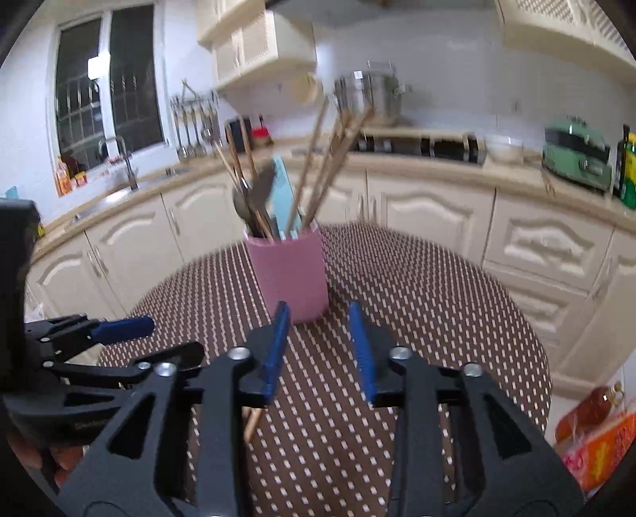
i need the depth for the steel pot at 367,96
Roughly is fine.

approx. 83 centimetres

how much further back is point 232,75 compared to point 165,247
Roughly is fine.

approx. 26 centimetres

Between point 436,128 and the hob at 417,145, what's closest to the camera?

the hob at 417,145

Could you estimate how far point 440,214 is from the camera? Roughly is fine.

approx. 64 centimetres

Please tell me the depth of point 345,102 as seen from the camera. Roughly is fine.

approx. 88 centimetres

